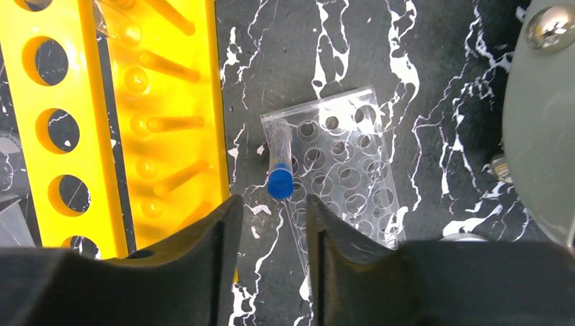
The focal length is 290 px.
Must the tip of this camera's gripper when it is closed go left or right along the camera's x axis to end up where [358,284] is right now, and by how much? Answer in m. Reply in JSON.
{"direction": "right", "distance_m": 0.020}

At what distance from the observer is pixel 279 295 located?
250mm

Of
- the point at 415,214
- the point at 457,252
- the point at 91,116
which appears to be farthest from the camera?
the point at 415,214

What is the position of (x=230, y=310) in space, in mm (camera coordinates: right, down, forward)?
(-50, 125, 253)

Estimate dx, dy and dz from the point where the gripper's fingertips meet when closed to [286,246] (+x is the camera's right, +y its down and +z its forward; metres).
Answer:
(0.007, 0.049, 0.092)

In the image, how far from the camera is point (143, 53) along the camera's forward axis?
0.140 m

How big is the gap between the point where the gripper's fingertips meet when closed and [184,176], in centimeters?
6.1

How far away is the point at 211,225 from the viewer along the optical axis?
0.322ft

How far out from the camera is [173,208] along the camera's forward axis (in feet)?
0.734

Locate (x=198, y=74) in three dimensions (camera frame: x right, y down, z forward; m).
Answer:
(-0.063, -0.064, 0.207)

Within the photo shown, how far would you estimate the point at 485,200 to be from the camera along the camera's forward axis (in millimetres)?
229

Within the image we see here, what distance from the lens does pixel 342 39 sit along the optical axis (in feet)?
0.695

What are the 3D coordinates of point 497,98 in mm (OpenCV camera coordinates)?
(155, -50, 215)

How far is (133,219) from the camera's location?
0.746ft

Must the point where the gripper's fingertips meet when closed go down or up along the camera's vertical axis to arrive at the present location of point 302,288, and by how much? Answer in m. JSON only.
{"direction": "down", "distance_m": 0.086}

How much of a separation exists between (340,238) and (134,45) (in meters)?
0.201

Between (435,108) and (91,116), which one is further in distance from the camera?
(435,108)

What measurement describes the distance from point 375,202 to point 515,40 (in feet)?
0.499

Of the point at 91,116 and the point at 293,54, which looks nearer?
the point at 91,116

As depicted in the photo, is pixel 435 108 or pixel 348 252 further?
pixel 435 108

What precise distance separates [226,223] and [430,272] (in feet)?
0.274

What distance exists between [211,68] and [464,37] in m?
0.182

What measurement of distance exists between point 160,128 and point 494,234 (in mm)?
257

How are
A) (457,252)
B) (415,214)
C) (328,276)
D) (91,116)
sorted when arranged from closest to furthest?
(457,252) → (328,276) → (91,116) → (415,214)

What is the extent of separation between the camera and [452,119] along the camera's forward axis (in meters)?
0.219

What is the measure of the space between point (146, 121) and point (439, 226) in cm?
24.0

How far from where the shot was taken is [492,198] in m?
0.228
